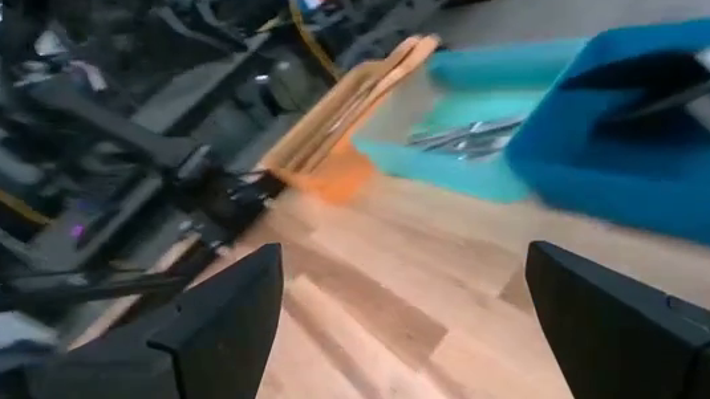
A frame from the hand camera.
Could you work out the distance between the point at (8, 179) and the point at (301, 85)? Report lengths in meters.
2.280 m.
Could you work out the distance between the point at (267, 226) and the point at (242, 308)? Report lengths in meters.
0.628 m.
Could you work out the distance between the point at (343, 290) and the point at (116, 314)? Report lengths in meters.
0.489 m.
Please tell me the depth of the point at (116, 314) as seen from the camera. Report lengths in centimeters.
75.3 cm.
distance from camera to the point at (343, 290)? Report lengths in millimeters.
480 mm.
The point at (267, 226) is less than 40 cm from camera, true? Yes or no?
No.
